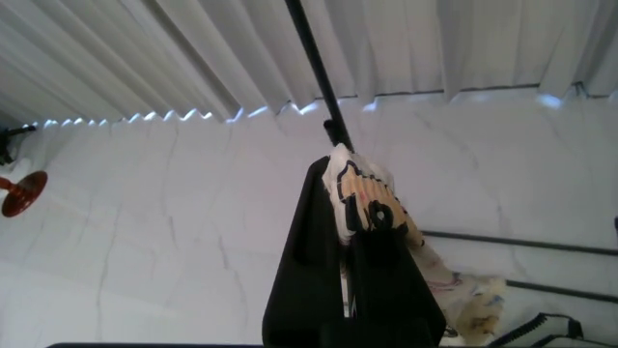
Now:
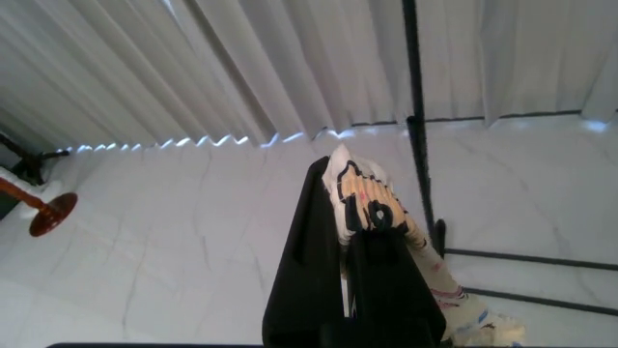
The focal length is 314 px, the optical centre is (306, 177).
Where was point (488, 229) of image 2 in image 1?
[436, 208]
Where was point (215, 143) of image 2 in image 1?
[182, 118]
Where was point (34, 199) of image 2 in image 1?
[3, 180]
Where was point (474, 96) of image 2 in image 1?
[434, 69]
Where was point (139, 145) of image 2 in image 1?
[105, 120]
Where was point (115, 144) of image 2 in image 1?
[81, 119]
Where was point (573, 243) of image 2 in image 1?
[511, 221]
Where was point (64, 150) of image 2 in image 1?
[30, 125]
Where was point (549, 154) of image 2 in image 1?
[503, 130]
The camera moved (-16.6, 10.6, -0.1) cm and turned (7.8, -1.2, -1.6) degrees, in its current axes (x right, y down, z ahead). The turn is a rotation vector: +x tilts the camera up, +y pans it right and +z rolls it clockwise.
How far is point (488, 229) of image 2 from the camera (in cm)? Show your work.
In image 1: (436, 208)
Lens distortion: small
With the camera's turn undone = (436, 208) rotated by (-7.8, 1.2, 1.6) degrees = (445, 256)
Shift in x = 445 - 488 = -43 px
Pixels from centre = 445 - 306 = 139 px
Depth = (focal length × move right - pixels from centre × move ahead) / shift = (314 × (-16.6) - 139 × (-0.1)) / (-43) = (-5212.4 - (-13.9)) / (-43) = -5198.5 / (-43) = 120.9 cm
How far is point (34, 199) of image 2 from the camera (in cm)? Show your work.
In image 1: (3, 180)
Lens distortion: small
With the camera's turn undone = (3, 180) rotated by (-7.8, 1.2, 1.6) degrees = (12, 214)
Shift in x = 12 - 34 = -22 px
Pixels from centre = 12 - 306 = -294 px
Depth = (focal length × move right - pixels from centre × move ahead) / shift = (314 × (-16.6) - (-294) × (-0.1)) / (-22) = (-5212.4 - 29.4) / (-22) = -5241.8 / (-22) = 238.3 cm
